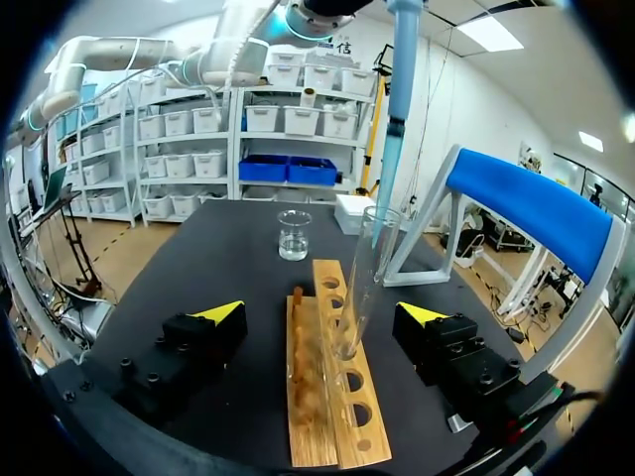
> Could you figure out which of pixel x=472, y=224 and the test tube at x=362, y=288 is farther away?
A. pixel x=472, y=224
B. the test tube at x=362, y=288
A
